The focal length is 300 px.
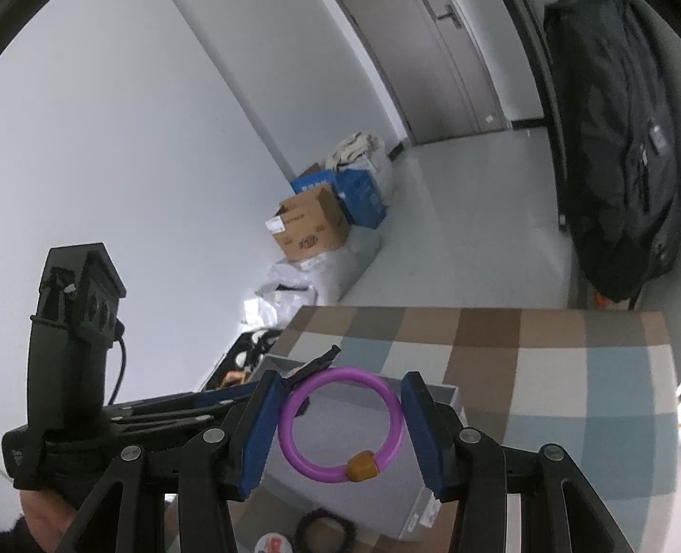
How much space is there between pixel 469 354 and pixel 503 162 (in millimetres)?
1631

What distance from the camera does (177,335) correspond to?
924mm

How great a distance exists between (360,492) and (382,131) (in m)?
2.339

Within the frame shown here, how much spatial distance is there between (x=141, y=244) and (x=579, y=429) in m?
1.120

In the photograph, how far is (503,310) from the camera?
0.252 m

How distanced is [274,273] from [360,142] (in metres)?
0.740

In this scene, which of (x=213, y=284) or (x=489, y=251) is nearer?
(x=489, y=251)

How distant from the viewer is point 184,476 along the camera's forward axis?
0.171 ft

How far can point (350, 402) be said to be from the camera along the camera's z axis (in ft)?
0.797

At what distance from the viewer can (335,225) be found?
114.5 centimetres

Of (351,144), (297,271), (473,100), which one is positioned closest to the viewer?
(297,271)

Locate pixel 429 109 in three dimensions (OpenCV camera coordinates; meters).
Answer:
(0.706, -1.356, 2.029)

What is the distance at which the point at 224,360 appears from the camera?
1.032 m

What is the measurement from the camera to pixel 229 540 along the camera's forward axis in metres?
0.040

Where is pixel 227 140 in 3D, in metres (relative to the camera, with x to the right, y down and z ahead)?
(-0.469, -0.576, 1.082)

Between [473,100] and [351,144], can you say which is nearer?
[351,144]

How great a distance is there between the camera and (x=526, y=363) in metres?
0.199

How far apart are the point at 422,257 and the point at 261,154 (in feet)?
2.709

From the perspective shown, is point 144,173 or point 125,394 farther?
point 144,173

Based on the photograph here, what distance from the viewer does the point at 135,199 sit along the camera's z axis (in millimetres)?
812

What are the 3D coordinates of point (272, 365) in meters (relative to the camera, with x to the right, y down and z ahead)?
(-0.065, 0.084, 0.265)

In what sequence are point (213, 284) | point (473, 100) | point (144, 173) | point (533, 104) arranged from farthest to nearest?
1. point (473, 100)
2. point (533, 104)
3. point (213, 284)
4. point (144, 173)

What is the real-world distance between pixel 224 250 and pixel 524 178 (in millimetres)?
1419
